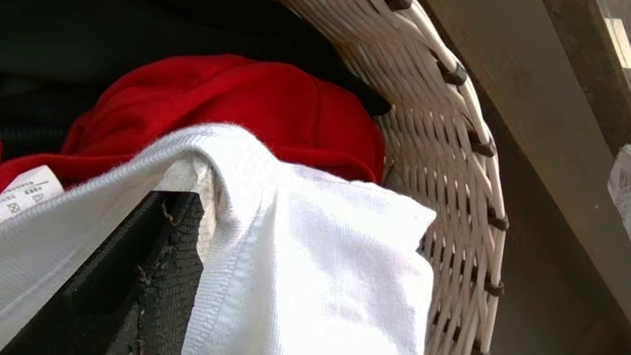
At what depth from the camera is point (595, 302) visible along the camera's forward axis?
911mm

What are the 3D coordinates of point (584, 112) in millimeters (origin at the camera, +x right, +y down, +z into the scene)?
(248, -60, 447)

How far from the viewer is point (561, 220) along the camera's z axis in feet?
2.386

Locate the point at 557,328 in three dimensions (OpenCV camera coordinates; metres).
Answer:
(0.438, 0.274, 0.878)

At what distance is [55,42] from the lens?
0.181 m

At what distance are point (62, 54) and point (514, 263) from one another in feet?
2.284

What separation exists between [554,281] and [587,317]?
188 millimetres

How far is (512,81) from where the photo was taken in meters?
0.500

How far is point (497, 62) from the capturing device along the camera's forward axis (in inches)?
19.17

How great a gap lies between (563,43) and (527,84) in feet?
0.337

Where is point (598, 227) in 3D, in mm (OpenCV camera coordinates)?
(398, 71, 679)

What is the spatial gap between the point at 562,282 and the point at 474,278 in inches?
27.45

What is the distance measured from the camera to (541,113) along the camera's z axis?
0.512 m

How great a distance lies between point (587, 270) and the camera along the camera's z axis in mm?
843

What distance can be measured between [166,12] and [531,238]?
66.7 centimetres

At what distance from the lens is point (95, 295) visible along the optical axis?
0.079m

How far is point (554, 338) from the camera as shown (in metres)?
0.885

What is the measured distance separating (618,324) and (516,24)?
879 millimetres
